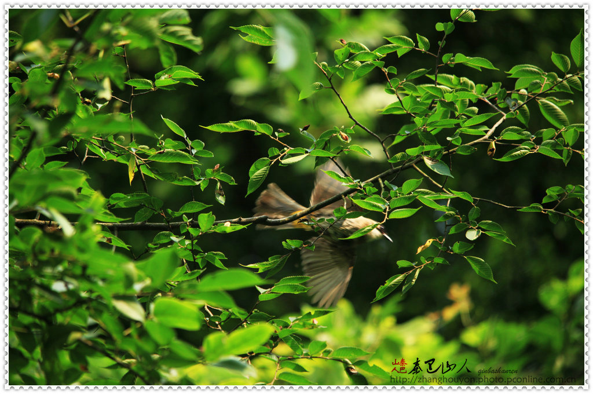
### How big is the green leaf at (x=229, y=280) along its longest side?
Around 0.060m, longest side.

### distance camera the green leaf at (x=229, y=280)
Around 0.720m.

